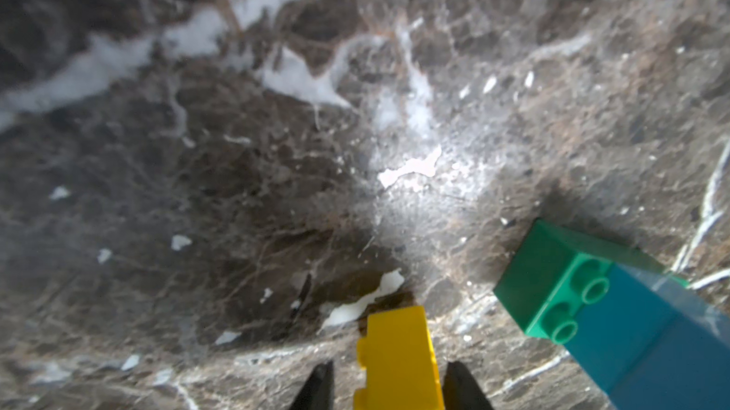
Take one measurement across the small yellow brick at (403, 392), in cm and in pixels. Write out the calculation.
True size ≈ 2.4 cm
Edge pixels: (353, 401), (441, 386)
Size in pixels = √((441 - 353)² + (401 - 386)²) = 89 px
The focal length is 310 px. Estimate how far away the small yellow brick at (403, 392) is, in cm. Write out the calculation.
Depth = focal length · true size / size in pixels = 310 · 2.4 / 89 = 8.4 cm
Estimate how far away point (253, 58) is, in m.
0.065
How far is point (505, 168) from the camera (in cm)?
9.4
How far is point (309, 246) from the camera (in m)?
0.088
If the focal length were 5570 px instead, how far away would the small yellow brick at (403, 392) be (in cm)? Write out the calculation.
Depth = focal length · true size / size in pixels = 5570 · 2.4 / 89 = 150.2 cm
